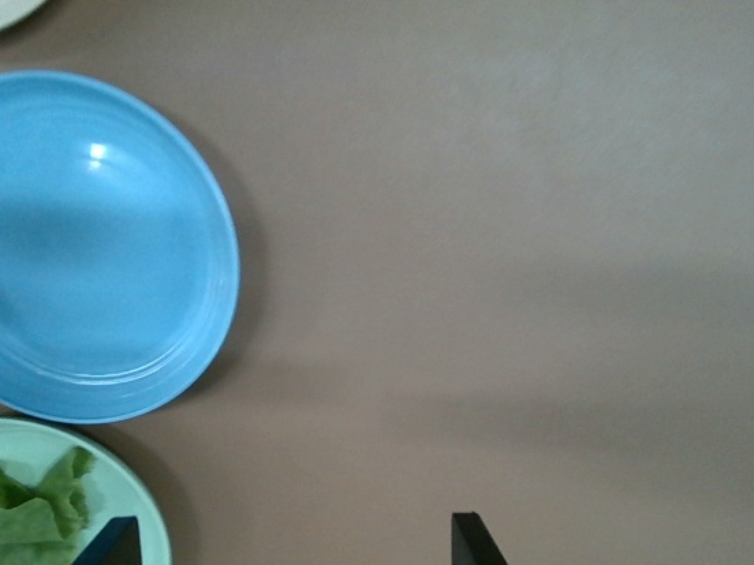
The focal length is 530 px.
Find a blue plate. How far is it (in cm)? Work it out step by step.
Location: (66, 246)
Opposite edges: (65, 74), (65, 421)
Size in pixels = 421 − 74 = 347 px
True size ≈ 19.8 cm
Distance from the camera = focal length × true size ÷ size in pixels = 530 × 19.8 ÷ 347 = 30.2 cm
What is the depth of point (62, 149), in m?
0.30
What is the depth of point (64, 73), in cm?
26.8
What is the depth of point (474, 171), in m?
0.31
